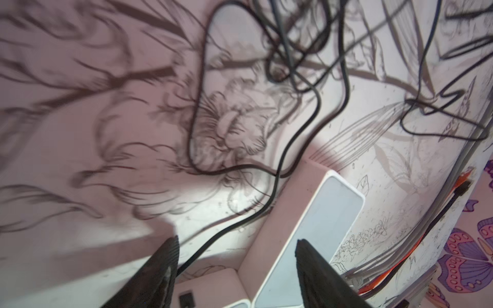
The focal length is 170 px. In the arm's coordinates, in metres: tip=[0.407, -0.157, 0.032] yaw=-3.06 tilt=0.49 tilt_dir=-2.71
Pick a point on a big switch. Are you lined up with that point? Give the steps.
Big switch: pixel (319, 213)
Going straight down, the gripper lands at: (221, 227)
Gap right in the picture ≈ 0.062 m
Gap up in the picture ≈ 0.005 m
Picture right, in the arm's axes = (cos(yaw), sin(yaw)) = (cos(-3.06), sin(-3.06)) = (-0.997, -0.082)
Picture up, in the arm's axes = (-sin(yaw), cos(yaw)) = (0.082, -0.997)
Move = gap right * picture right + gap up * picture up = 0.062 * (-0.997, -0.082) + 0.005 * (0.082, -0.997) = (-0.061, -0.010) m
Target = tip + move = (0.407, -0.157) + (-0.061, -0.010) = (0.346, -0.167) m
Distance to move = sqrt((-0.061)^2 + (-0.010)^2) = 0.062 m
Lined up (within 0.02 m)? 0.062 >= 0.02, so no
